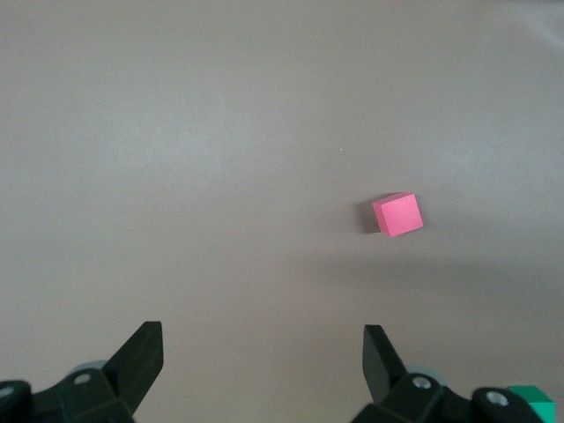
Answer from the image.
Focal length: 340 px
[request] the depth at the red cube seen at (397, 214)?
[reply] 578 mm
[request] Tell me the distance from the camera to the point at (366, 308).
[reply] 660 mm
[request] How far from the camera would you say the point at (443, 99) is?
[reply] 613 mm
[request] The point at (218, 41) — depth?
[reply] 607 mm
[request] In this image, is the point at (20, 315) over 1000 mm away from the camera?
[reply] no
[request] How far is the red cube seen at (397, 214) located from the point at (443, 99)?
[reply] 233 mm
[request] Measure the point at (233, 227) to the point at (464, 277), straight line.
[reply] 452 mm
